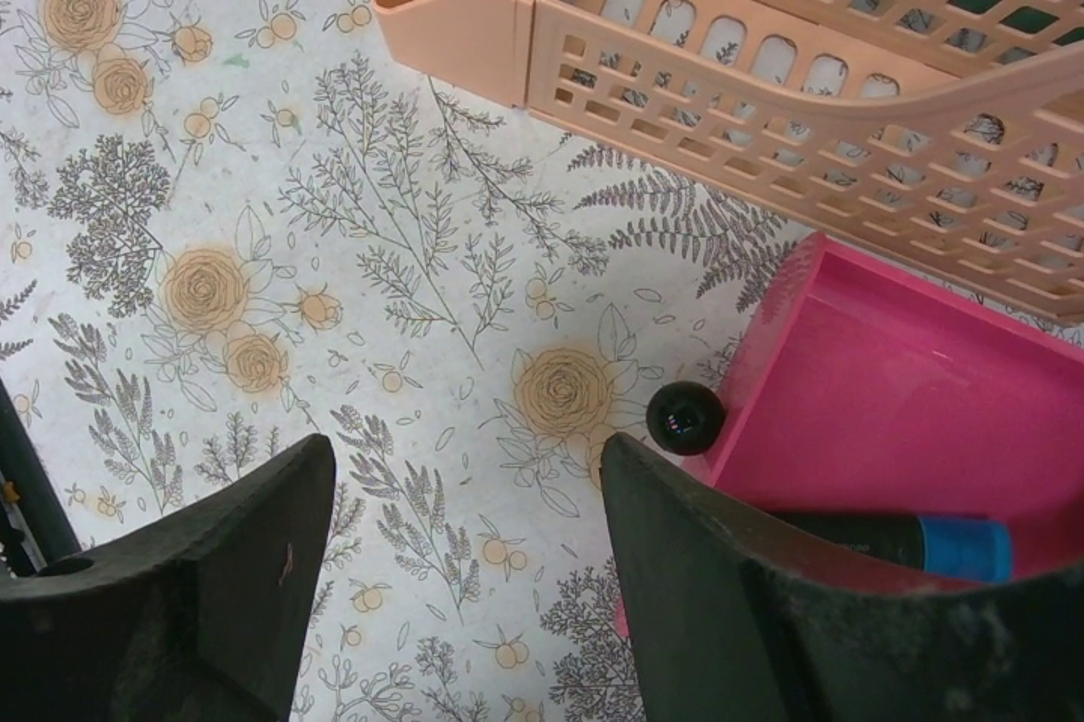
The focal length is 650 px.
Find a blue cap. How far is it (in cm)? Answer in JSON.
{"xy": [967, 542], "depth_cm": 25.3}
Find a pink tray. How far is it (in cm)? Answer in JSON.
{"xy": [913, 406], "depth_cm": 27.5}
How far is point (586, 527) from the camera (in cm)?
29.1
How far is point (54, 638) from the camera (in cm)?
5.1
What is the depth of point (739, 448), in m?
0.28
